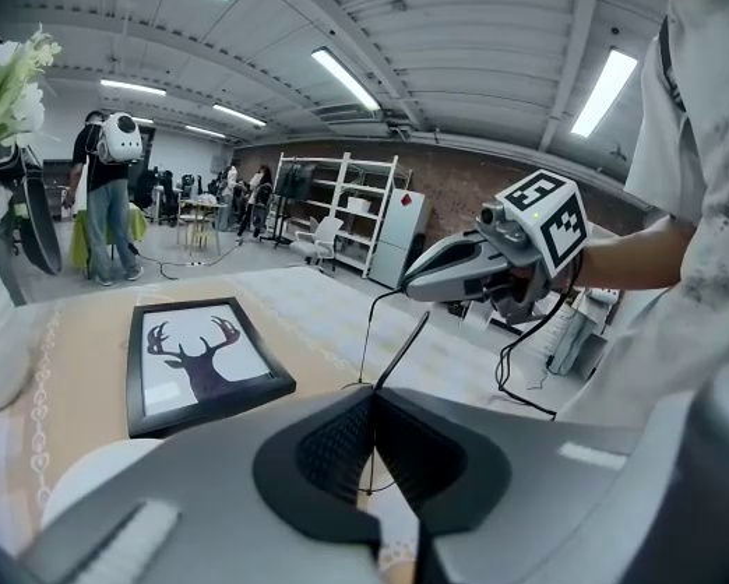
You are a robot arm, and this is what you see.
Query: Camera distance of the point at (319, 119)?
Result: Depth: 347.3 cm.
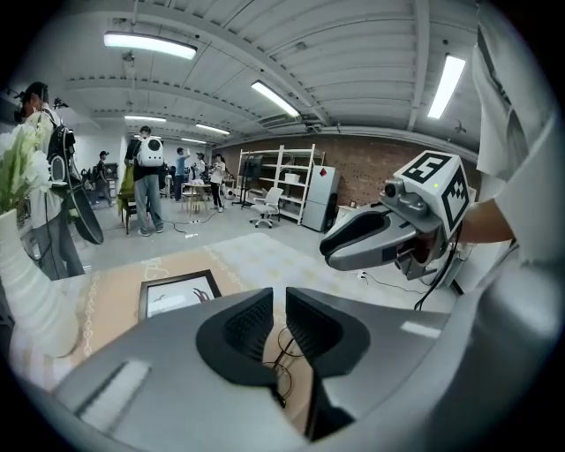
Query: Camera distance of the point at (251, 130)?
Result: Depth: 430.3 cm.
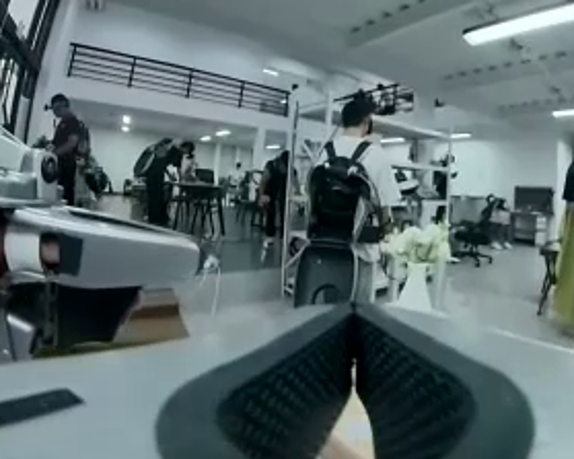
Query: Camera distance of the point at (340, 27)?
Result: Depth: 269.8 cm.
